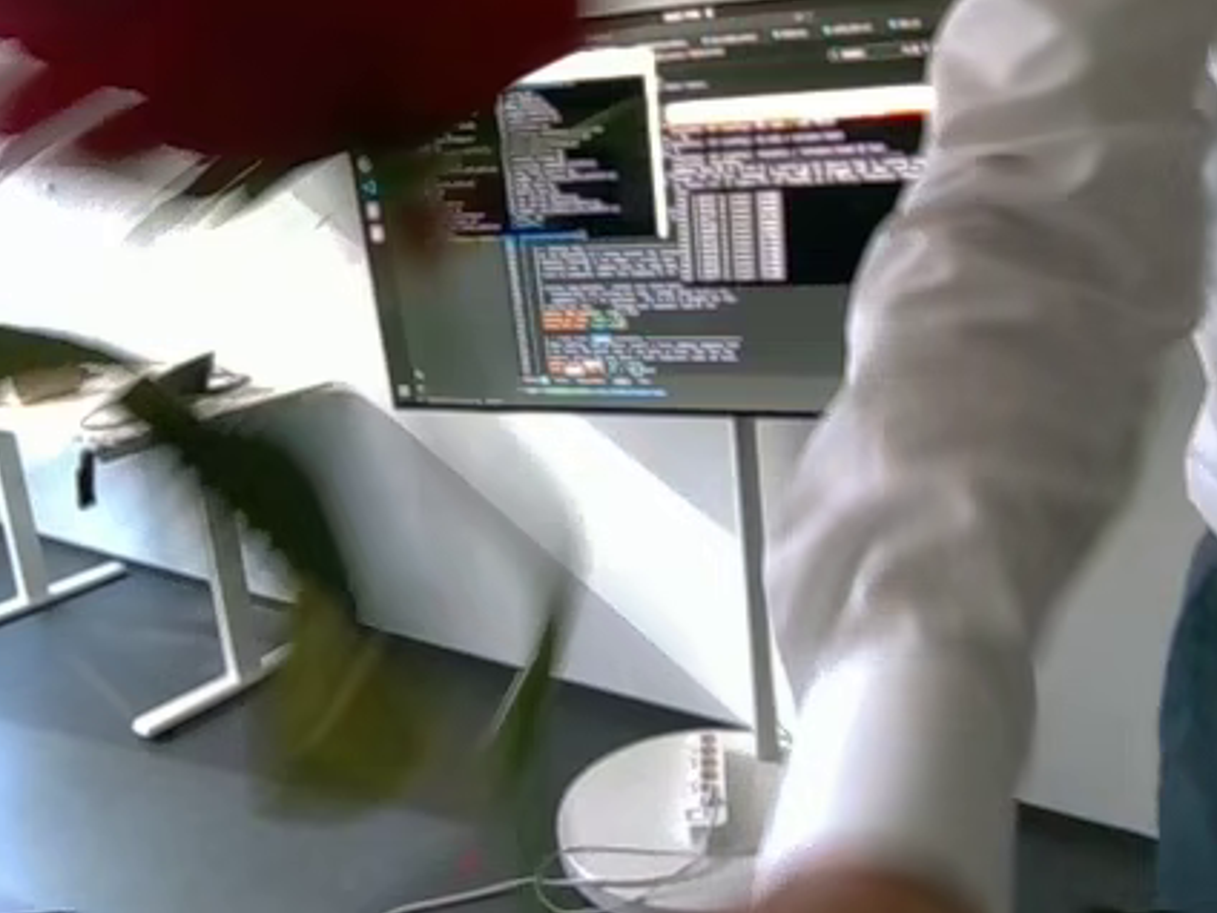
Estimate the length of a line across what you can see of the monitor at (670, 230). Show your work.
True size ≈ 62.4 cm
Endpoints: (651, 12), (687, 413)
Size in pixels = √((687 − 651)² + (413 − 12)²) = 403 px
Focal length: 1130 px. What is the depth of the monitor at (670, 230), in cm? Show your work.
Distance = focal length × true size / size in pixels = 1130 × 62.4 / 403 = 175.0 cm
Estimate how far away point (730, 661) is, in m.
2.28
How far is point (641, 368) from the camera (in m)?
1.85
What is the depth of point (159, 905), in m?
1.99
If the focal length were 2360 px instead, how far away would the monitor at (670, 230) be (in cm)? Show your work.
Distance = focal length × true size / size in pixels = 2360 × 62.4 / 403 = 365.4 cm
